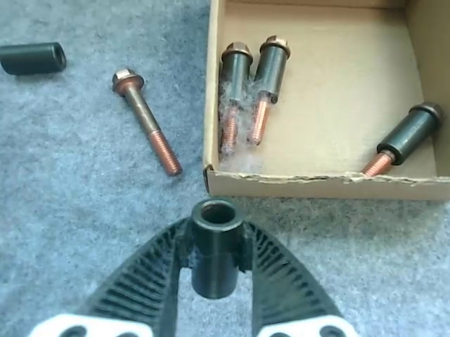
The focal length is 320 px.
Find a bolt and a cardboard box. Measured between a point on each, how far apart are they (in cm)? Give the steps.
Bolt: at (127, 82), depth ≈ 19.9 cm
Cardboard box: at (369, 59), depth ≈ 22.9 cm
Offset in the image plane ≈ 16.6 cm
Depth offset = 22.9 - 19.9 = 3.0 cm
Distance = sqrt(offset in the image plane^2 + depth offset^2) = sqrt(16.6^2 + 3.0^2) = 16.9 cm
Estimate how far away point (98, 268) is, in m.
0.17
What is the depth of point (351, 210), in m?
0.19
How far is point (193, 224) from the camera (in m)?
0.11
